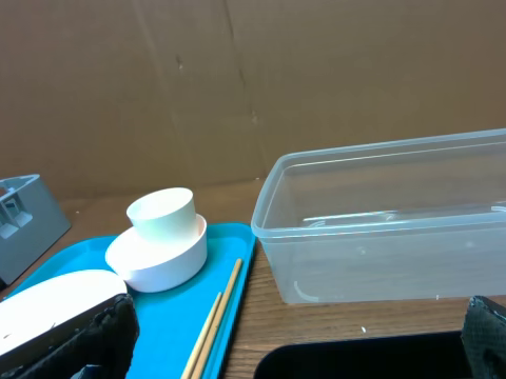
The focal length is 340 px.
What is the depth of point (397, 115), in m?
0.566
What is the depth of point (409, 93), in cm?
54.8
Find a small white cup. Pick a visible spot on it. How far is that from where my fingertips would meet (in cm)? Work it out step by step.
Where the fingertips would meet: at (297, 313), depth ≈ 9.5 cm
Small white cup: at (164, 232), depth ≈ 38.1 cm
Forward = object depth - fingertip depth = 38.1 - 9.5 = 28.6 cm
Right of the fingertips ≈ -14.9 cm
Down from the fingertips ≈ 1.4 cm
Total distance = √(forward² + right² + down²) = √(28.6² + (-14.9)² + 1.4²) = 32.3 cm
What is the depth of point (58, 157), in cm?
67.0
